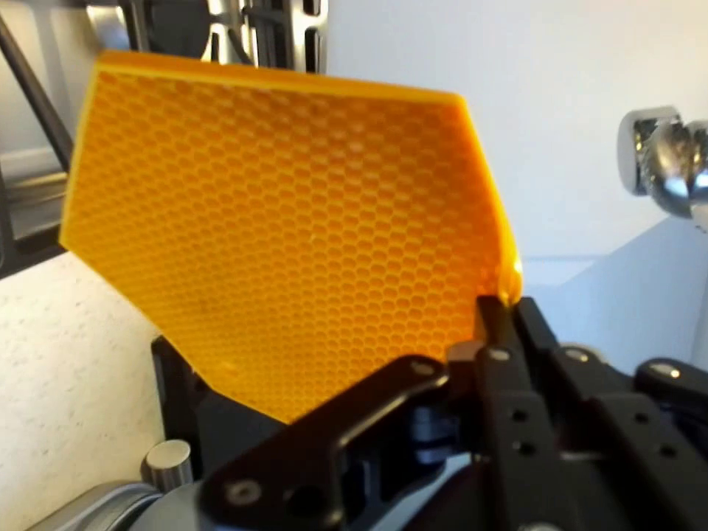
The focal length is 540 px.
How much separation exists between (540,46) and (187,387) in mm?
526

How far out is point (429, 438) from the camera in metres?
0.12

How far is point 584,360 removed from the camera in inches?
4.73

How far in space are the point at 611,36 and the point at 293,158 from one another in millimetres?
577

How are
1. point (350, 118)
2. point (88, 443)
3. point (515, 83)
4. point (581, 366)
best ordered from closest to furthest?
point (581, 366) < point (350, 118) < point (88, 443) < point (515, 83)

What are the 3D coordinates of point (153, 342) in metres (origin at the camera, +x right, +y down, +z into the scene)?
(-0.163, 0.063, 0.461)

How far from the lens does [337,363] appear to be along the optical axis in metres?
0.21

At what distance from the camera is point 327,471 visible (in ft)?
0.30

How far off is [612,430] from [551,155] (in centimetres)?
61.7

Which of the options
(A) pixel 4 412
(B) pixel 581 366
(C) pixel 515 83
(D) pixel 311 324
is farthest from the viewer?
(C) pixel 515 83

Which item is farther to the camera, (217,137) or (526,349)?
(217,137)

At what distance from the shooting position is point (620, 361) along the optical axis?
27.87 inches

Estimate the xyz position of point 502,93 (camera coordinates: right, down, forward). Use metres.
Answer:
(0.179, -0.208, 0.640)

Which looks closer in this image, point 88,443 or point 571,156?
point 88,443

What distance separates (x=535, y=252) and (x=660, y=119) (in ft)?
1.00

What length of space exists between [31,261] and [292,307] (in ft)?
0.57

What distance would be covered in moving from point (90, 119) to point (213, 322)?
0.266ft

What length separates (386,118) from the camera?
159 millimetres

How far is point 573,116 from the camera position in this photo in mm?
632

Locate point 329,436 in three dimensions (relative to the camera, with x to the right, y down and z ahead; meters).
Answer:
(-0.004, 0.030, 0.097)

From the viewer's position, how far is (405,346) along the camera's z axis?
0.636 feet

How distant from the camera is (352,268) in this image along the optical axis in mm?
186

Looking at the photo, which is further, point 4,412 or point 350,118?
point 4,412
